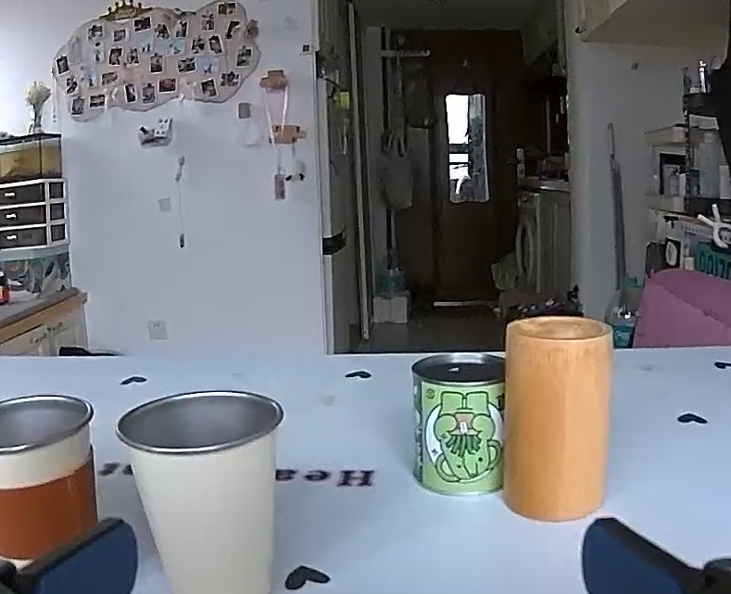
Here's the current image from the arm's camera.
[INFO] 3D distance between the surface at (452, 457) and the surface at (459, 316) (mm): 3934
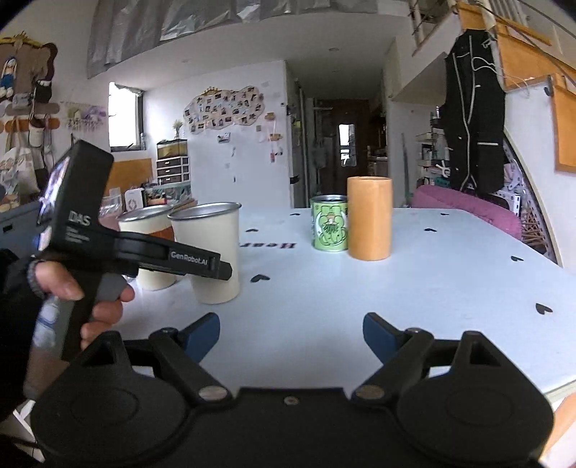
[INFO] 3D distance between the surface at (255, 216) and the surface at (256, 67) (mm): 2402
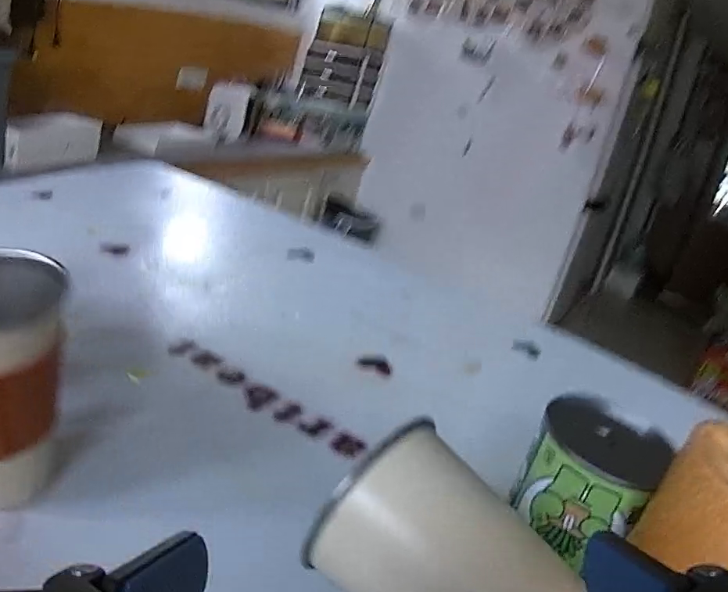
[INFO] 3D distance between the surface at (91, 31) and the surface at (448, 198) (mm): 1729
